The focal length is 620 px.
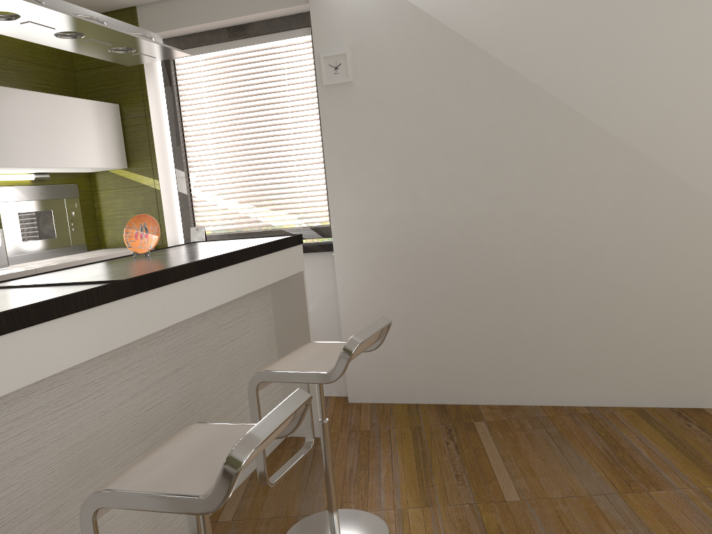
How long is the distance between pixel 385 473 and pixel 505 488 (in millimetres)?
564

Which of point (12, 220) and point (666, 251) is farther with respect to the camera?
point (12, 220)

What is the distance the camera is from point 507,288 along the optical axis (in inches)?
139

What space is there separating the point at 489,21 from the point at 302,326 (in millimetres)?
1943

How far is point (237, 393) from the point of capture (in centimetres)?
297

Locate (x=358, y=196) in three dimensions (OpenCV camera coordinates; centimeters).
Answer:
(1, -42, 371)

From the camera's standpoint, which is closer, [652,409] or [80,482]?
[80,482]

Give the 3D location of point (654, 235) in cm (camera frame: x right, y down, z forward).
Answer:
(158, -17, 327)

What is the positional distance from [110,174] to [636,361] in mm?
3592

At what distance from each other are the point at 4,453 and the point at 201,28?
3.15 metres

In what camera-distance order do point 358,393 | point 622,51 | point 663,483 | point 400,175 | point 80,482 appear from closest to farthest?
point 80,482 → point 663,483 → point 622,51 → point 400,175 → point 358,393

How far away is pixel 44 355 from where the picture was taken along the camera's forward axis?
5.24ft

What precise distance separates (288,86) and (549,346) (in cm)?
1153

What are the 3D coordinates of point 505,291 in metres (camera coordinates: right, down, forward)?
(0.86, 0.14, 3.54)

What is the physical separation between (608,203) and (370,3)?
1.73 meters

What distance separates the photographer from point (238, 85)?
416cm

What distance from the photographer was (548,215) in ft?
11.2

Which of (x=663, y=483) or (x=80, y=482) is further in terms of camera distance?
(x=663, y=483)

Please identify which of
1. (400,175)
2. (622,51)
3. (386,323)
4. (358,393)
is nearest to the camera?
(386,323)

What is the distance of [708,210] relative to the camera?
3180 mm

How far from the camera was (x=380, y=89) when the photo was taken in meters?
3.58

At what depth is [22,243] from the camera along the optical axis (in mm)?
3767

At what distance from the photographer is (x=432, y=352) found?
3.72 metres
